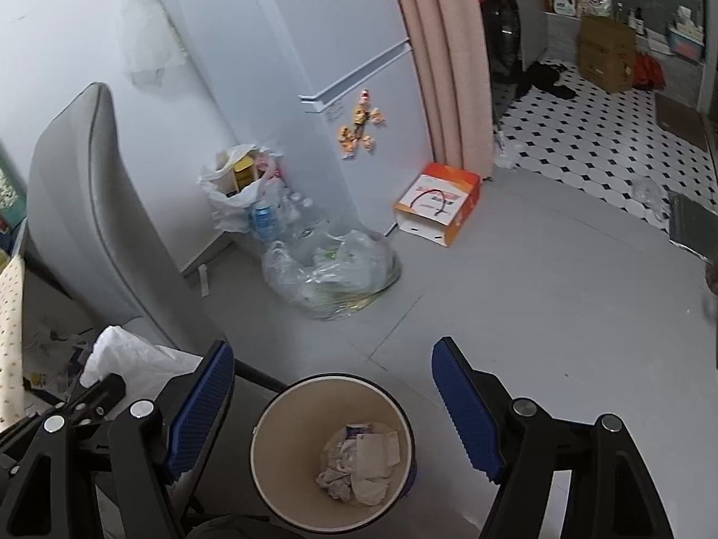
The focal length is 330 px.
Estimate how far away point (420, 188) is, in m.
1.11
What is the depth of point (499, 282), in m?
0.90
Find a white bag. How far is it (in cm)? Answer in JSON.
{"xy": [230, 211], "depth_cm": 100.9}
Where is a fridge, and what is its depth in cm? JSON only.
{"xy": [281, 1], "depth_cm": 54.3}
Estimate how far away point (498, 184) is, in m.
1.15
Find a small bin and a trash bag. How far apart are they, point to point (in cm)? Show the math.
Small bin: at (293, 431), depth ≈ 51.5 cm
Trash bag: at (326, 275), depth ≈ 91.0 cm
Difference in the image plane ≈ 25.5 cm
Depth difference = 91.0 − 51.5 = 39.5 cm
Total distance = √(difference in the image plane² + depth difference²) = √(25.5² + 39.5²) = 47.0 cm
